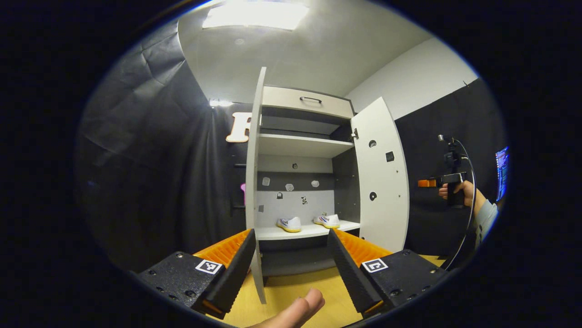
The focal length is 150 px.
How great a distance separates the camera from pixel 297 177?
2.581 feet

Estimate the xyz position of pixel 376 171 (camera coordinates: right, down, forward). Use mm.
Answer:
(341, 28, 506)

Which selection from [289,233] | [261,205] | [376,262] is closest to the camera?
[376,262]

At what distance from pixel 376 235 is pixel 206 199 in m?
0.98

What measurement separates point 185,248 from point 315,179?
90.3 centimetres

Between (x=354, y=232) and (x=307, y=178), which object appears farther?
(x=307, y=178)

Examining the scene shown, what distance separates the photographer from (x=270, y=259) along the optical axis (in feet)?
1.84

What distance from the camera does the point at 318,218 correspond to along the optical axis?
65.3 centimetres

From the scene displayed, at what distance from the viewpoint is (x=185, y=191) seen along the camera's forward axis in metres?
0.67

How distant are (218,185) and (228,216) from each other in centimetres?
23.9

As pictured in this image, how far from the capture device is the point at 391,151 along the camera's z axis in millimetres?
433

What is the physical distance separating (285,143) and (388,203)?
1.672ft

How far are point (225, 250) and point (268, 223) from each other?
0.66m

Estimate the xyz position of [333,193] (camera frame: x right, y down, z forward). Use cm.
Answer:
(24.8, 19.0, 81.6)

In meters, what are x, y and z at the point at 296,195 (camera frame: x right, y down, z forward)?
(0.030, 0.184, 0.763)

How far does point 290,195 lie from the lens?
75.3cm

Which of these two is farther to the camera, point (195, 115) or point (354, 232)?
point (195, 115)

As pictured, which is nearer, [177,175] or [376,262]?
[376,262]

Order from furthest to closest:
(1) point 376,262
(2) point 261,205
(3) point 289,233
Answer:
(2) point 261,205 → (3) point 289,233 → (1) point 376,262

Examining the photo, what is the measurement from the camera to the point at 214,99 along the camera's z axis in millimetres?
1041

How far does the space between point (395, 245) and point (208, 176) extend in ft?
3.61

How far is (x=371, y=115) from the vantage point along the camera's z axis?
21.20 inches

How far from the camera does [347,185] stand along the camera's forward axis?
698 mm
